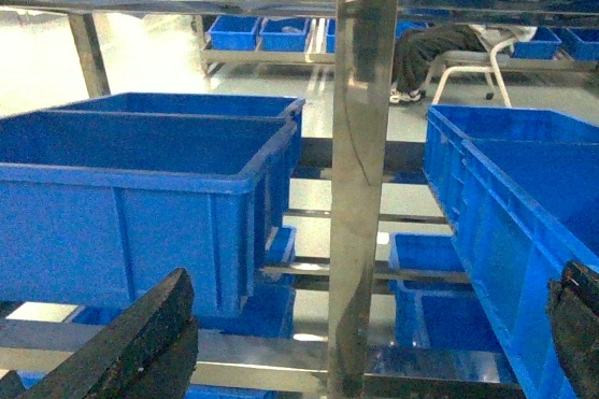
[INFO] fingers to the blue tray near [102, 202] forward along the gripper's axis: 0.300 m.
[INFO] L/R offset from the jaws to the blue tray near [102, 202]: 0.248 m to the left.
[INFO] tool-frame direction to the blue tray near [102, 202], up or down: Down.
